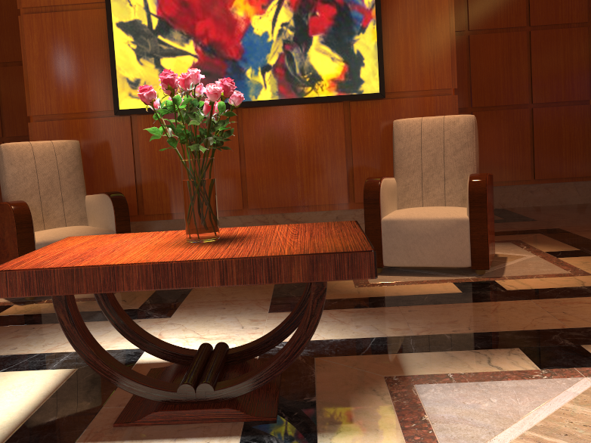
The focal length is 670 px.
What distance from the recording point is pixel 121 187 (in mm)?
5031

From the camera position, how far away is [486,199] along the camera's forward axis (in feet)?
12.8

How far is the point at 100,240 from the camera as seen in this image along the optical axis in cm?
252

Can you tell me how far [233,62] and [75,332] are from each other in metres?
3.11

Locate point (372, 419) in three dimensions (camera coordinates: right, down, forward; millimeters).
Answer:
(235, 605, 2087)

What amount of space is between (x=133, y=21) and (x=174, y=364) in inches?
121

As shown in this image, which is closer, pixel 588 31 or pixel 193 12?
pixel 193 12

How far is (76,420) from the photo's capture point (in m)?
2.19

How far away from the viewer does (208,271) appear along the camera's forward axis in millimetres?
1960

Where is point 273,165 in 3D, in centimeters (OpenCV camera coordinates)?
(-16, -42, 499)

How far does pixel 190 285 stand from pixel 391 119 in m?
3.27

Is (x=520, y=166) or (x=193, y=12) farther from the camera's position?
(x=520, y=166)

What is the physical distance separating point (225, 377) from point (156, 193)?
9.41 feet

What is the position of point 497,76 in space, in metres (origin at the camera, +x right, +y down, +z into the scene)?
(2.12, -1.52, 7.02)

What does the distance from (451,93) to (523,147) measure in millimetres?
2521

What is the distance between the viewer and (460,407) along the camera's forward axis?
2136 millimetres

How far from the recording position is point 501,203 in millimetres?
7231

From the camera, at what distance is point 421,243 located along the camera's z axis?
4.06m

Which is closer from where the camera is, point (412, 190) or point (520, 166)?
point (412, 190)

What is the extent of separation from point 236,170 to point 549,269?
7.46 ft

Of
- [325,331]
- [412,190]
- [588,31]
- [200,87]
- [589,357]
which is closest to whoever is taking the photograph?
[200,87]

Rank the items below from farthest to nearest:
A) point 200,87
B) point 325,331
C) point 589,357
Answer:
point 325,331, point 589,357, point 200,87

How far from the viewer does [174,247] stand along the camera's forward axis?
2226mm
